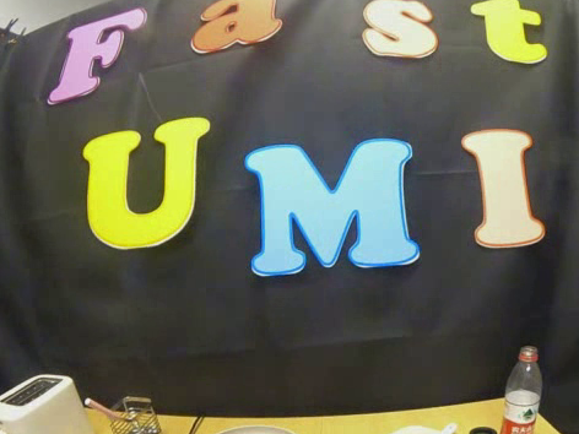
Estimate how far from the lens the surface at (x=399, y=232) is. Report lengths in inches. Depth: 31.3 in.
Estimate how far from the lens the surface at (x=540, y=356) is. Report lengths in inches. Depth: 29.0 in.
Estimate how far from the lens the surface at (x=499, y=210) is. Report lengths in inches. Depth: 30.6 in.
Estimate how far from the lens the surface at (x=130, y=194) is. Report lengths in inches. Depth: 33.7 in.
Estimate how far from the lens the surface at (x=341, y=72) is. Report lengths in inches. Depth: 33.0 in.
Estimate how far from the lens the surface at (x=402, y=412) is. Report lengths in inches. Depth: 28.3 in.
